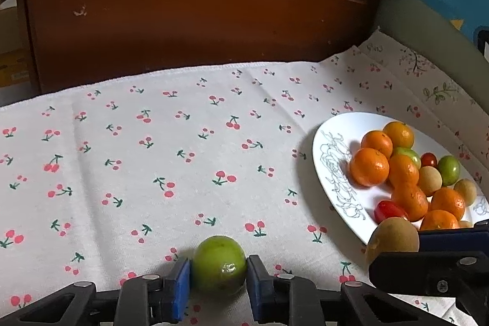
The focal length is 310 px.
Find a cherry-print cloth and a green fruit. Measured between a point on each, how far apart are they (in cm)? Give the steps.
Cherry-print cloth: pixel (103, 183), depth ≈ 20.6 cm
Green fruit: pixel (219, 258), depth ≈ 14.3 cm
Gap in the image plane ≈ 8.9 cm
Depth gap = 20.6 − 14.3 = 6.3 cm
Total distance = √(gap in the image plane² + depth gap²) = √(8.9² + 6.3²) = 10.9 cm
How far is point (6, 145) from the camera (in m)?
0.215
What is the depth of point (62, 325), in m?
0.067
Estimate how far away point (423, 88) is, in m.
0.304
